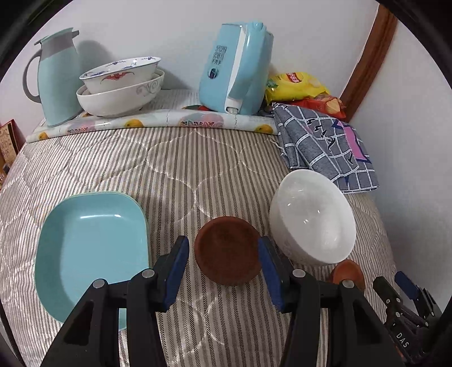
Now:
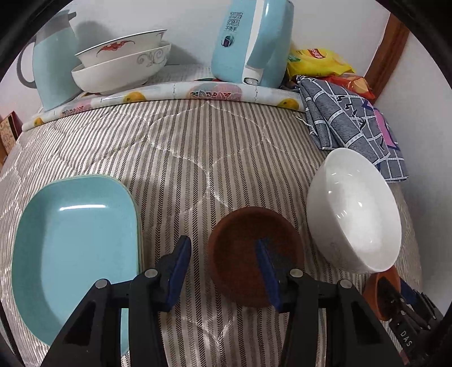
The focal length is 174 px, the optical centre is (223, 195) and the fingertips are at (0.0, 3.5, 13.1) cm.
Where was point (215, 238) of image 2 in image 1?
[200, 238]
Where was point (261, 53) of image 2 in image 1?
[241, 85]
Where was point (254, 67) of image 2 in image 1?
[235, 97]
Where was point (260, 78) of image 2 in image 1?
[239, 106]
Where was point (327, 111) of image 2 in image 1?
[295, 135]
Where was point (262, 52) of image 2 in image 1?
[242, 84]
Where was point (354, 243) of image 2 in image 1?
[307, 244]
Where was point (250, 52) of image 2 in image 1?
[231, 85]
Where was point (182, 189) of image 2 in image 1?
[175, 204]
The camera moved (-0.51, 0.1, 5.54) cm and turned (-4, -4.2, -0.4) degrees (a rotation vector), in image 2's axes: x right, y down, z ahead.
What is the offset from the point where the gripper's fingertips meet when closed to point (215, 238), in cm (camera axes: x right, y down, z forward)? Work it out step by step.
Match in image 1: (200, 238)
Lens distortion: small
Without the rotation = (200, 238) rotated by (4, 4.2, 0.4) degrees = (213, 225)
Shift in y = 225 − 238 = -13 px
Pixels from centre = 225 − 195 = 30 px
Depth = (focal length × move down − pixels from centre × move ahead) ÷ shift = (174 × 0.1 − 30 × 5.54) ÷ (-13) = (17.4 − 166.2) ÷ (-13) = -148.8 ÷ (-13) = 11.4 cm
Right of the camera = (x − centre x) × depth ÷ focal length = (215 − 223) × 11.4 ÷ 174 = -0.5 cm
Down from the camera = (y − centre y) × depth ÷ focal length = (238 − 195) × 11.4 ÷ 174 = 2.8 cm
From the fingertips = (right, down, depth) − fingertips = (-0.5, 2.8, 11.4) − (0.0, 3.5, 13.1) = (-0.5, -0.7, -1.7) cm
Is that point where the fingertips would close? yes
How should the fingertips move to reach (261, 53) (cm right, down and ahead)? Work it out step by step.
Match in image 1: (241, 85)
Lens distortion: too large to triangulate
Depth by eye ≈ 17.2 cm
Right of the camera ≈ 5.2 cm
Down from the camera ≈ -19.3 cm
From the fingertips = (right, down, depth) − fingertips = (5.2, -19.3, 17.2) − (0.0, 3.5, 13.1) = (5.2, -22.8, 4.1) cm
Is that point where the fingertips would close? no
